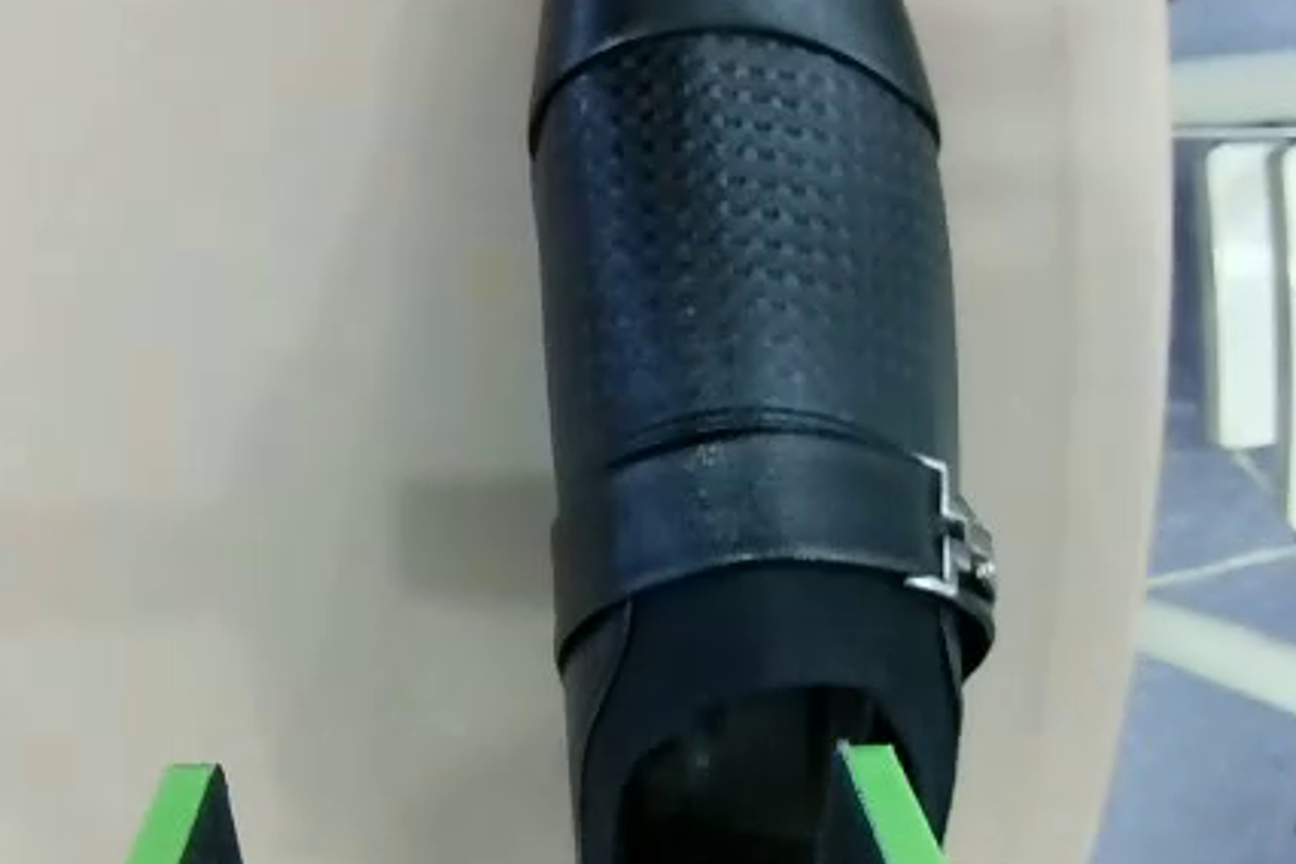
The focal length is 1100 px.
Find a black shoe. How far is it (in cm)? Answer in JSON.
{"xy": [774, 573], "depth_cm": 15.9}
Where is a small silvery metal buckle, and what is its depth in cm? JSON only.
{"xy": [962, 536], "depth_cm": 17.3}
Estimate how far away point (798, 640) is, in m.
0.155
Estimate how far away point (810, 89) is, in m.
0.182
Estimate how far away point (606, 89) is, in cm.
18.7
